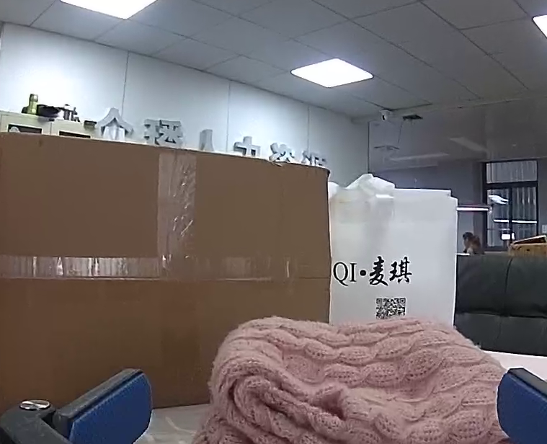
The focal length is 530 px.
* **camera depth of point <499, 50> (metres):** 3.99
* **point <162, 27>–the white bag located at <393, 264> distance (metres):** 3.72
